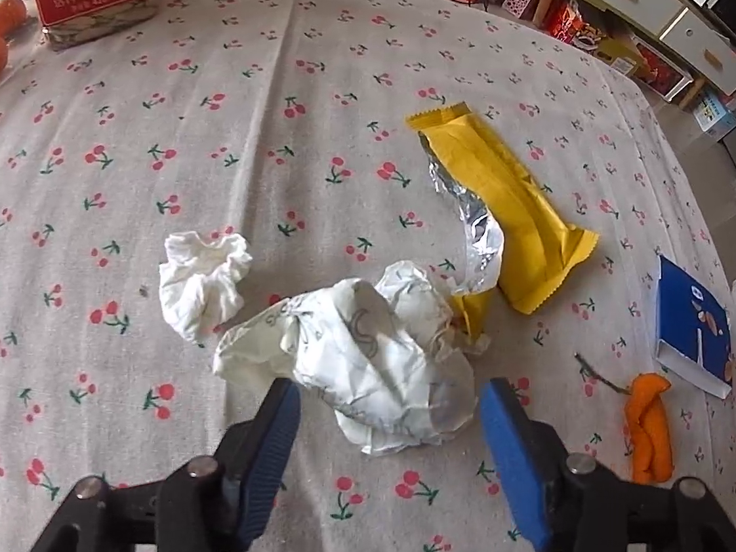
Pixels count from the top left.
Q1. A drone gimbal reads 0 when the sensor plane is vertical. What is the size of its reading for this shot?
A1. 63°.

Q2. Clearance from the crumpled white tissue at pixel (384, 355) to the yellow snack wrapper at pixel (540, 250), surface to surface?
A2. 47 millimetres.

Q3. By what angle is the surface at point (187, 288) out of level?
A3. 27°.

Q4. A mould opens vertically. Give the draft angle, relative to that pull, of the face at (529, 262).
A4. 67°.

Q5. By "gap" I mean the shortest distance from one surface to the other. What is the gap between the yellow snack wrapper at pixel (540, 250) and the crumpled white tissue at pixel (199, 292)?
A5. 109 millimetres.

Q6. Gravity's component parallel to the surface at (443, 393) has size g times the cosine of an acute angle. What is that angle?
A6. 61°.

